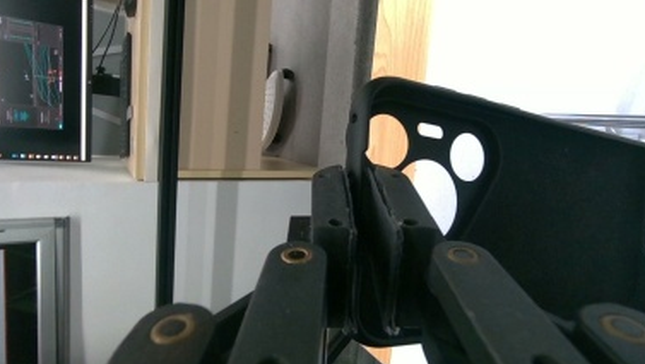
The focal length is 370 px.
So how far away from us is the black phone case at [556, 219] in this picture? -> ~0.153 metres
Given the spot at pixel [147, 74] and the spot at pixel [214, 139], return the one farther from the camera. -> the spot at pixel [214, 139]
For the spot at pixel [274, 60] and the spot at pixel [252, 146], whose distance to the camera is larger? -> the spot at pixel [274, 60]
